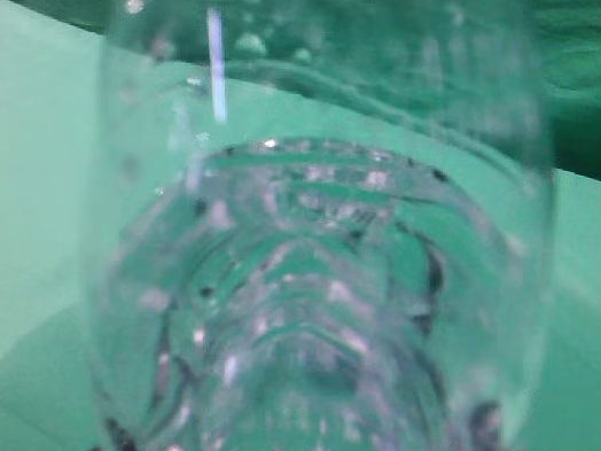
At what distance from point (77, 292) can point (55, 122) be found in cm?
19.6

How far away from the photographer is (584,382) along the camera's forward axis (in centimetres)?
26.6

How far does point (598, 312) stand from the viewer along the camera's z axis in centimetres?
30.3

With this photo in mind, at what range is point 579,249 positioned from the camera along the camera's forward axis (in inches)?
13.61

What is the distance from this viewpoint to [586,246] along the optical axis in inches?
13.71

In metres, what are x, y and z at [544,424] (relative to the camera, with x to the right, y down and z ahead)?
(0.106, 0.086, 0.247)

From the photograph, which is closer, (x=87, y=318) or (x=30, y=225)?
(x=87, y=318)

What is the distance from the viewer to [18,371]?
0.25 metres

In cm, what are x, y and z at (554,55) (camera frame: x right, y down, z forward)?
(18.9, -12.6, 41.9)

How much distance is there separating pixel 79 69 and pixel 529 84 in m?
0.39

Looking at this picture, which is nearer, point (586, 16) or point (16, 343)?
point (16, 343)

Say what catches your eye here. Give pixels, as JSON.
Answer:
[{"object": "bottle", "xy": [320, 275]}]

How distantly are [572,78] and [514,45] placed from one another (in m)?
0.05

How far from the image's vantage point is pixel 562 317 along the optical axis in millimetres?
299

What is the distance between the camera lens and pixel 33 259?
0.31 m

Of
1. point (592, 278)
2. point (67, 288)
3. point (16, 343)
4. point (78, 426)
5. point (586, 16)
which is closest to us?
point (78, 426)

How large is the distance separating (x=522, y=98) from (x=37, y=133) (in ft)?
1.19

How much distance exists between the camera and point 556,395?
25.9 centimetres
